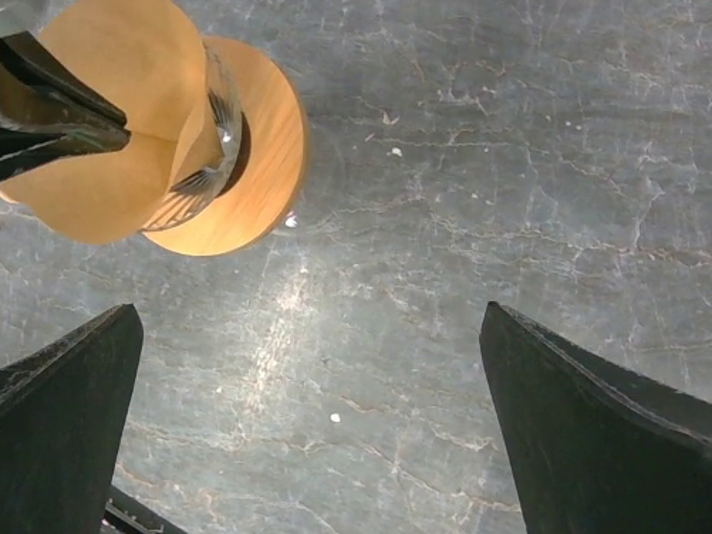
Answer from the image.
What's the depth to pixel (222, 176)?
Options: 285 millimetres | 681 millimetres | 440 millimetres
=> 285 millimetres
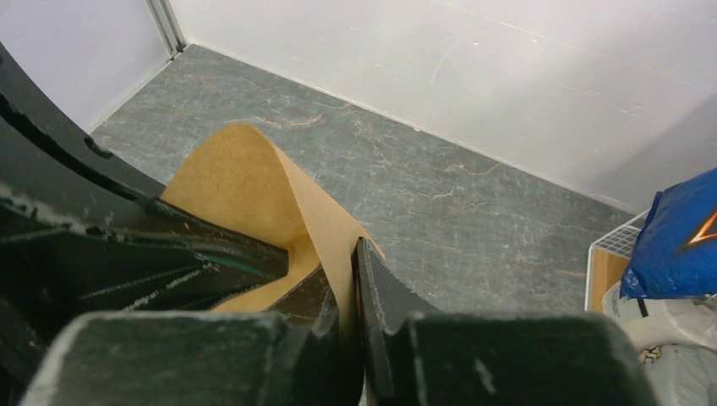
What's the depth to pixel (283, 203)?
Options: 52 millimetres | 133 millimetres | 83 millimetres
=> 133 millimetres
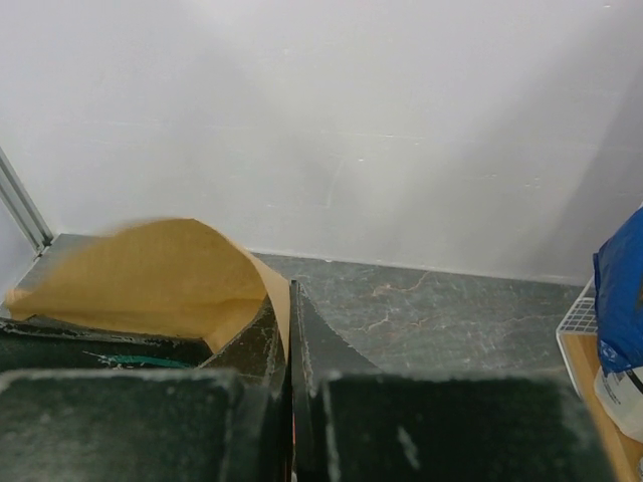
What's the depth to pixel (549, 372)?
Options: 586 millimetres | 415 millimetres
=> 586 millimetres
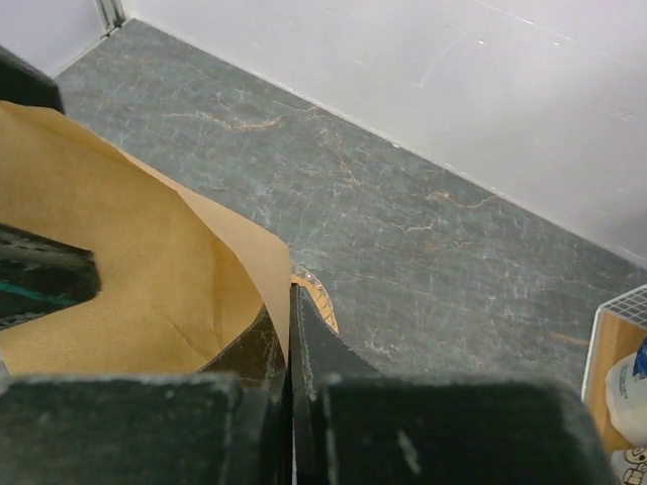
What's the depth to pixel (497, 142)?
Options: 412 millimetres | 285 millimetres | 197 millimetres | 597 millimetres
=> 597 millimetres
